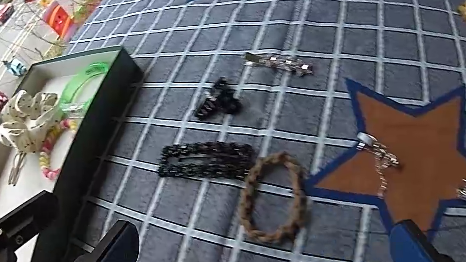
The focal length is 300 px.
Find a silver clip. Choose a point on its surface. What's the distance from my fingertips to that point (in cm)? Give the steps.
Where the fingertips would meet: pixel (265, 221), depth ≈ 12.9 cm
Silver clip: pixel (289, 64), depth ≈ 25.5 cm
Forward = object depth - fingertip depth = 25.5 - 12.9 = 12.6 cm
Right of the fingertips ≈ 2.1 cm
Down from the fingertips ≈ -10.1 cm
Total distance = √(forward² + right² + down²) = √(12.6² + 2.1² + (-10.1)²) = 16.3 cm
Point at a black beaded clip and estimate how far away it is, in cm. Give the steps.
Location: (221, 99)
Edge pixels: (197, 118), (233, 91)
Size in the image = √((233 - 197)² + (118 - 91)²) = 45 px
Actual size ≈ 3.9 cm
Distance = focal length · actual size / size in the image = 300 · 3.9 / 45 = 26.0 cm
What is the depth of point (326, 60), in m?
0.26
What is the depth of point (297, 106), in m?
0.24
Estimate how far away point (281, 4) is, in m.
0.31
